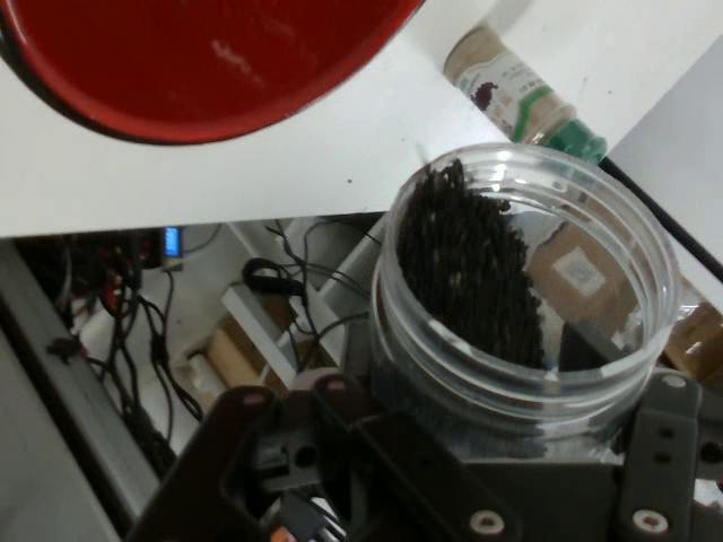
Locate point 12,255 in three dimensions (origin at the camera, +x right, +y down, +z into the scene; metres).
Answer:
(-0.307, -0.013, 0.607)

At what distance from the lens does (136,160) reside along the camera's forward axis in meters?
0.30

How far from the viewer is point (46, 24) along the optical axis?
163mm

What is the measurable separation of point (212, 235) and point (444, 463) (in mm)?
1289

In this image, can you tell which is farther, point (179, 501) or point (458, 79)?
point (458, 79)

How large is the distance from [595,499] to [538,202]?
0.09 m

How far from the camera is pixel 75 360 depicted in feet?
1.83

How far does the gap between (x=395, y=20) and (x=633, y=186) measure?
80.4 centimetres

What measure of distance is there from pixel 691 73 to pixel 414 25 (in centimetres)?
65.4

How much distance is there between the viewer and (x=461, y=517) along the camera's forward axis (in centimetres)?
9.3

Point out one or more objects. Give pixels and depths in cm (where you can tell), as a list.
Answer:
- red plate (203,57): 22.5 cm
- jar (526,304)

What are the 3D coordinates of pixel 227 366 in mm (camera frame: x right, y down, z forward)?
(-339, 242, 1718)

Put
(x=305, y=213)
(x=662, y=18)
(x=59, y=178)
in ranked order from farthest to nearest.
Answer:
(x=662, y=18) > (x=305, y=213) > (x=59, y=178)

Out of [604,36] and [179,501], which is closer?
[179,501]

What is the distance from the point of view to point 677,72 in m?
0.76

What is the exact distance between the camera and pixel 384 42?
244 millimetres

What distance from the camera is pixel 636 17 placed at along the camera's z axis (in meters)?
0.55

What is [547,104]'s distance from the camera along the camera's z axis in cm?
38.3
